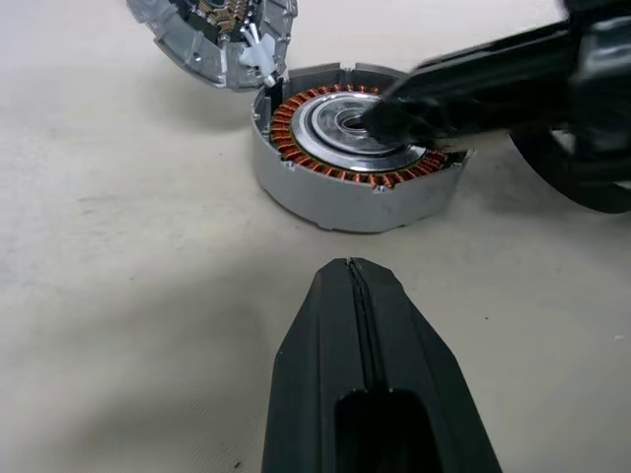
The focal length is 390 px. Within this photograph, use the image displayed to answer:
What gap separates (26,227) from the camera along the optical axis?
0.479 feet

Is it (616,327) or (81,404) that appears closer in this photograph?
(81,404)

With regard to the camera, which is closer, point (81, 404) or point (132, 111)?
point (81, 404)

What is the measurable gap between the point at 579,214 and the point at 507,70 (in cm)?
9.4

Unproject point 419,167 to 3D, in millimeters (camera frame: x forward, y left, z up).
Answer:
(149, -40, 27)

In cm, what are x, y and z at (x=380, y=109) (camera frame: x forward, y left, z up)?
(14.6, -2.4, 4.7)

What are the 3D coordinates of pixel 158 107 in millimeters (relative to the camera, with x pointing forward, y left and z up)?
(204, 83, 68)

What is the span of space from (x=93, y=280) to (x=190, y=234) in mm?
36

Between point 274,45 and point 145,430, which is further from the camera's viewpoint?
point 274,45

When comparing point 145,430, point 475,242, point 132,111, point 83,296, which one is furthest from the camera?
point 132,111

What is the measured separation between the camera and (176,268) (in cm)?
13.7

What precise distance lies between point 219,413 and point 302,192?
0.254 feet

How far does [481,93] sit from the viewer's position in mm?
120

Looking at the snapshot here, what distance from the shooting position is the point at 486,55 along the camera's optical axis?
121 mm

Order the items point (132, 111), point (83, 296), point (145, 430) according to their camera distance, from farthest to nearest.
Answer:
point (132, 111), point (83, 296), point (145, 430)

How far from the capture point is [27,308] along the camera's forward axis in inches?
4.85

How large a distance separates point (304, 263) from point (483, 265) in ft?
0.224

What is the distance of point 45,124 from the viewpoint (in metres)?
0.189

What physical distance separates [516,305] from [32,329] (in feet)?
0.519

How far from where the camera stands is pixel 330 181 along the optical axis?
0.133m

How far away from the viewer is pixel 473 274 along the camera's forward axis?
145 mm

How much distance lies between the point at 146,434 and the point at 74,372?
29 millimetres

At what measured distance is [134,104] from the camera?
20.5 centimetres
